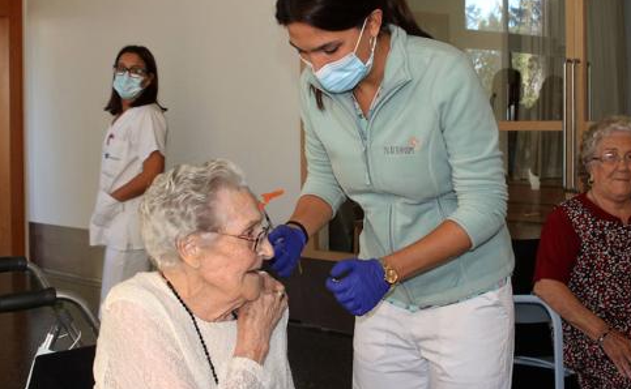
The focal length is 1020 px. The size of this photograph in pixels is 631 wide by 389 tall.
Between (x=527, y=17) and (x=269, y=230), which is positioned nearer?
(x=269, y=230)

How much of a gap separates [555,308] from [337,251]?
9.43 feet

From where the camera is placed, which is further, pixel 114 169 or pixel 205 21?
pixel 205 21

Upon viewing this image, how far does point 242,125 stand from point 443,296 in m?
4.34

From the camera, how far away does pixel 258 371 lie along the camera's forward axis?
1.75 m

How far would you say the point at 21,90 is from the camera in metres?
8.65

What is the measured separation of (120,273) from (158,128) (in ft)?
2.46

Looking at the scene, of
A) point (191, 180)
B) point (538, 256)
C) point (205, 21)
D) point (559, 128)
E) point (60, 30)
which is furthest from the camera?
point (60, 30)

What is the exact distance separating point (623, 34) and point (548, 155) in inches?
25.5

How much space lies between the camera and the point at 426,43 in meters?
2.06

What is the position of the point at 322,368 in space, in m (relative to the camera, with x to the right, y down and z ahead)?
(0.03, 0.84, 4.88)

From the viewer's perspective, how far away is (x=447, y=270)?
208 centimetres

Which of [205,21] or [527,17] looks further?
[205,21]

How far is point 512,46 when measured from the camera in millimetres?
4941

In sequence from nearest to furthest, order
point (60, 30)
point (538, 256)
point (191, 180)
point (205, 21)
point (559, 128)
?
1. point (191, 180)
2. point (538, 256)
3. point (559, 128)
4. point (205, 21)
5. point (60, 30)

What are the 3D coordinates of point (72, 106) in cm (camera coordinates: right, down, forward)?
(-192, -70, 809)

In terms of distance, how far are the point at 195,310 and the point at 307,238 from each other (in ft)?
1.64

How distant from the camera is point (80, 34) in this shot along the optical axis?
7890 mm

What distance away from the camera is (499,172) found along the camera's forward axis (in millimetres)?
2073

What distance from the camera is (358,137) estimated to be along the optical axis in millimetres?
2129

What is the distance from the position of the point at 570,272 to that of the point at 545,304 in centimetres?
13

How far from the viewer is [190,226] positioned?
1.81 m

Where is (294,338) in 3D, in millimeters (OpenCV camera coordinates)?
(-115, 795, 5599)
